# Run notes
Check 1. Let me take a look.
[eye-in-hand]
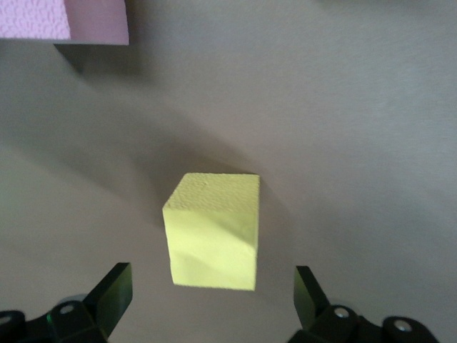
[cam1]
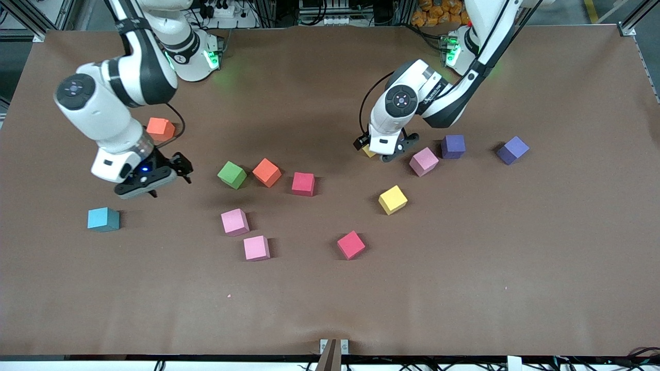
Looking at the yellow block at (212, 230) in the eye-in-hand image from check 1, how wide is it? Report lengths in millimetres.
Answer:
59mm
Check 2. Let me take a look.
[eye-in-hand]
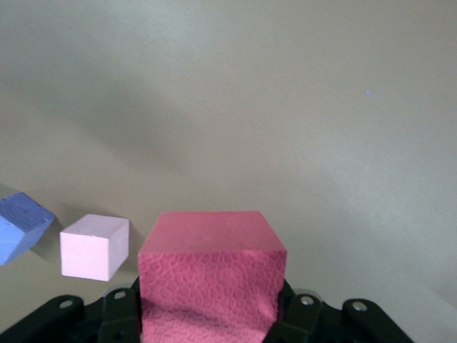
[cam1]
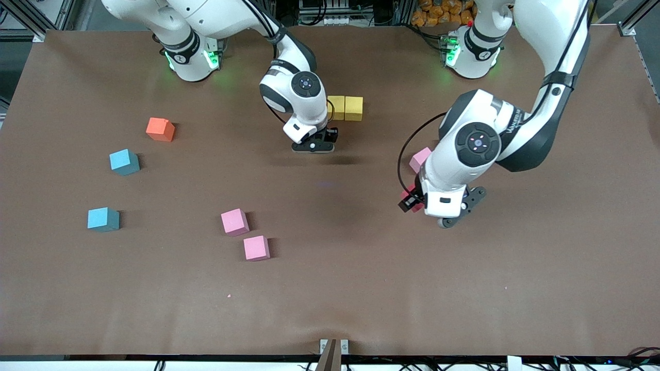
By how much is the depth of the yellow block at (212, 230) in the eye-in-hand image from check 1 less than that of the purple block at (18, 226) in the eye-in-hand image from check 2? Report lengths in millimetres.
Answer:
165mm
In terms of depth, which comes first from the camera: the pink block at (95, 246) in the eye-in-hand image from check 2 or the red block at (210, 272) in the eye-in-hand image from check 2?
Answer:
The red block
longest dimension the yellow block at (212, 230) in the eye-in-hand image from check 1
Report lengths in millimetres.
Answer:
83mm
